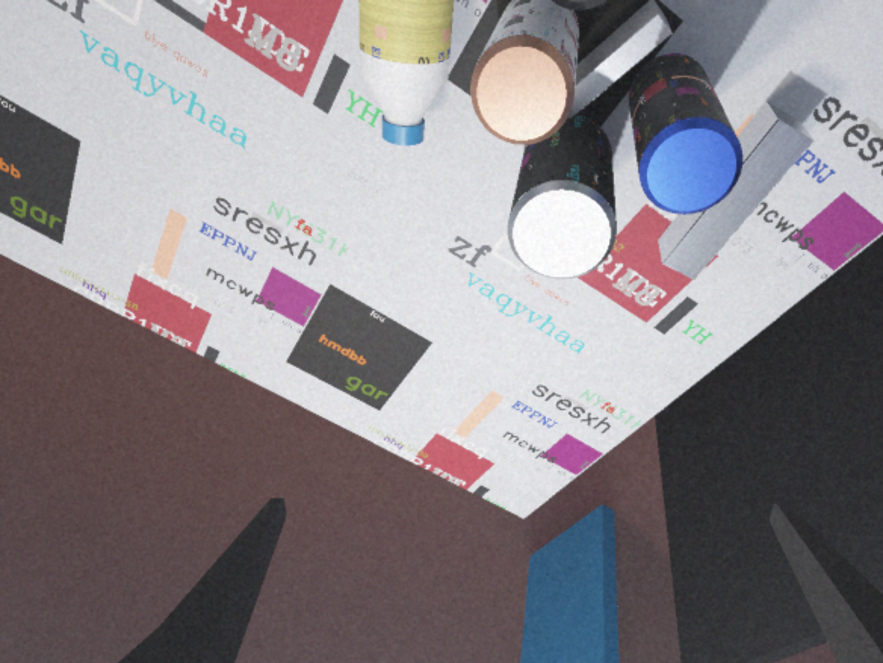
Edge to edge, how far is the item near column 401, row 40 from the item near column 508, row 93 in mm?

28 mm

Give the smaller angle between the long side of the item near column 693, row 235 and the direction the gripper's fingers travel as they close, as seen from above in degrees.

65 degrees

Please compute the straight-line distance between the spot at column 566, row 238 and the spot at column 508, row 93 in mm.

93 mm

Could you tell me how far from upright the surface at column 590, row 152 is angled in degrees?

0 degrees

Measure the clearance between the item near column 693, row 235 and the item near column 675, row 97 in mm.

34 mm

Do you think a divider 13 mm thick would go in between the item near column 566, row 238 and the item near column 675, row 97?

yes

